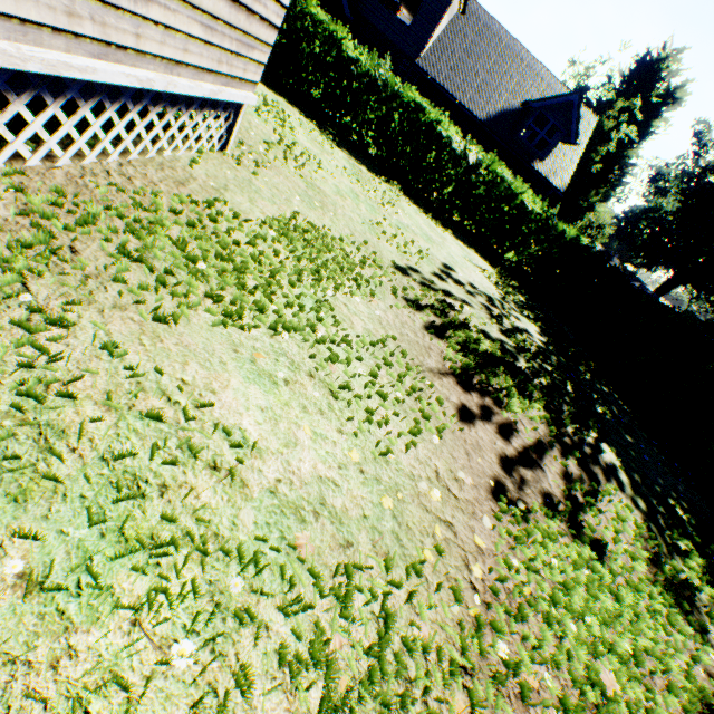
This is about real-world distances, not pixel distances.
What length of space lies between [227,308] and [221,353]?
0.42 meters

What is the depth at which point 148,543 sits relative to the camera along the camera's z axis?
1677mm

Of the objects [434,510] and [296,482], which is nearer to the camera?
[296,482]

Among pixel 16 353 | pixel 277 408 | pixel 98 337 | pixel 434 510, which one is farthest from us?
pixel 434 510

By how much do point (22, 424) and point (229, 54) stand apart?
4715mm

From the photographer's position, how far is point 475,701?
6.37ft

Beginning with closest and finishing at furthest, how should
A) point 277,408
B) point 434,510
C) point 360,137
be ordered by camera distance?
point 277,408 → point 434,510 → point 360,137

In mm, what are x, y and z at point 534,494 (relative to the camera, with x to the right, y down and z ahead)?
(1958, 1516, 3928)

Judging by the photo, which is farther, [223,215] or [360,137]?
[360,137]

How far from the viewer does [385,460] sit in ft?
9.62

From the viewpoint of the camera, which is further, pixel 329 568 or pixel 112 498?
pixel 329 568

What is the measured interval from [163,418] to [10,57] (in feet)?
8.09

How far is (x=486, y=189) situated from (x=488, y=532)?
12.5 m

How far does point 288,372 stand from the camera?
3.00 metres

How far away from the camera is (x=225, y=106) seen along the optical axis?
505 centimetres

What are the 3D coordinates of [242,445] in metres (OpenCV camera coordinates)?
(-0.71, 0.55, 2.21)

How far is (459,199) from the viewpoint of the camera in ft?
42.5

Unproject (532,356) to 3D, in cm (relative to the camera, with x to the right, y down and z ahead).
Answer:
(352, -1, 715)

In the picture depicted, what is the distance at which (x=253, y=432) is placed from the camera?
2.39 metres

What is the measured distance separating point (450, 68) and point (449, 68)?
0.07 metres

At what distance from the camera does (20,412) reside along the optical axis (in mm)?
1684

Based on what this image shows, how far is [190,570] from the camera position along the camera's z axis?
67.2 inches

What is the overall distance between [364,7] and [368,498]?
23.8 metres
